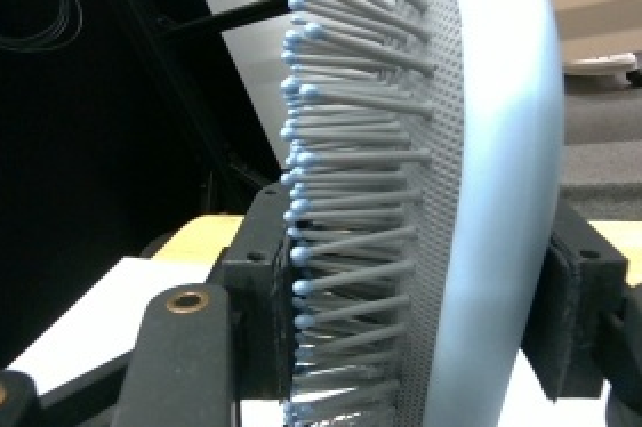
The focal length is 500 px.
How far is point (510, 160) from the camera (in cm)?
6.4
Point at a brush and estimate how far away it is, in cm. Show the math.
Position in the image: (423, 92)
Edge pixels: (291, 188), (556, 188)
Apparent span = 556 - 291 = 265 px
Real span ≈ 4.1 cm
Distance from the camera = focal length * real span / apparent span = 500 * 4.1 / 265 = 7.7 cm
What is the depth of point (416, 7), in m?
0.080
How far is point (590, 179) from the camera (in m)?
1.354
